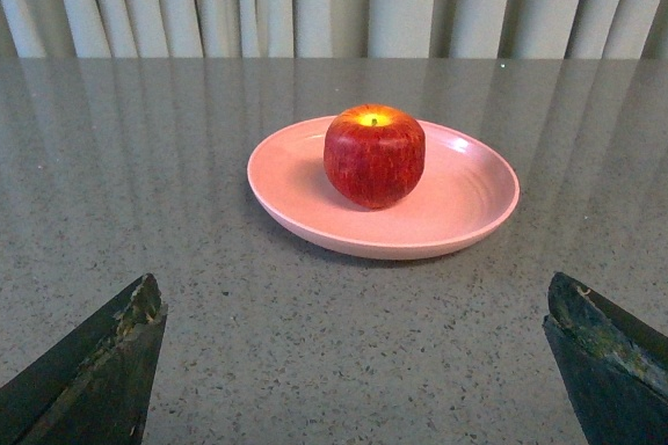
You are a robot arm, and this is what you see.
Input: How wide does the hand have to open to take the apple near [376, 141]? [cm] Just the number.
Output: 6.8
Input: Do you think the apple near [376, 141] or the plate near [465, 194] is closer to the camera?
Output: apple
